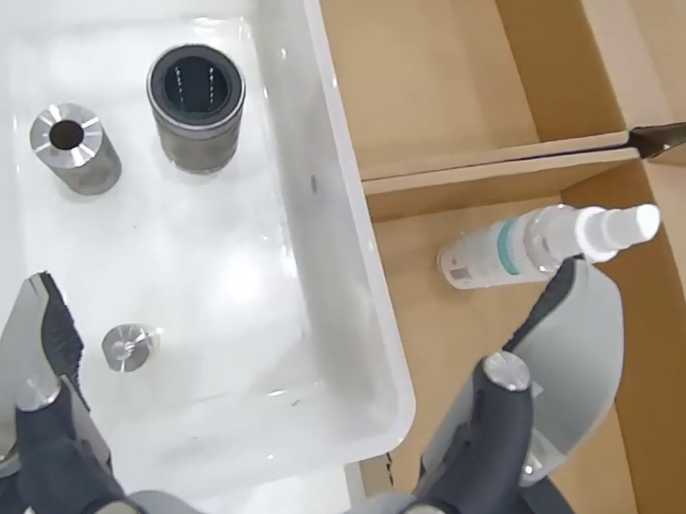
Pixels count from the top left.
Any idea how wide the small silver stud is? Answer in inches. Tell me briefly.
Answer: 1.0in or so.
What's the depth to the white spray bottle? Answer in inches. Tell me briefly.
Answer: 8.2in, roughly.
Camera distance of the small silver stud? Answer in inches. Tell me briefly.
Answer: Approximately 8.6in.
